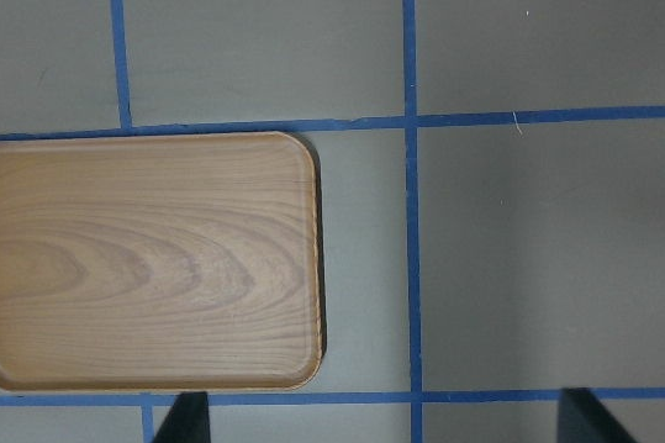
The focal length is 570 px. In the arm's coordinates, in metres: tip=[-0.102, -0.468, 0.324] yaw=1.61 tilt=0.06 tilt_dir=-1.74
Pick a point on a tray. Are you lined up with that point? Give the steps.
Tray: pixel (138, 264)
Where the gripper would land: (372, 230)
Error right in the image ≈ -0.204 m
Error up in the image ≈ -0.030 m
Image right, in the arm's axes = (cos(yaw), sin(yaw)) = (cos(1.61), sin(1.61)) = (-0.039, 0.999)
Image up, in the arm's axes = (-sin(yaw), cos(yaw)) = (-0.999, -0.039)
Move = error right × image right + error up × image up = -0.204 × (-0.039, 0.999) + (-0.030) × (-0.999, -0.039) = (0.038, -0.203) m
New position = tip + move = (-0.102, -0.468) + (0.038, -0.203) = (-0.064, -0.671) m
Distance to move = √(0.038² + (-0.203)²) = 0.207 m
Lined up (within 0.02 m)? 0.207 ≥ 0.02, so no
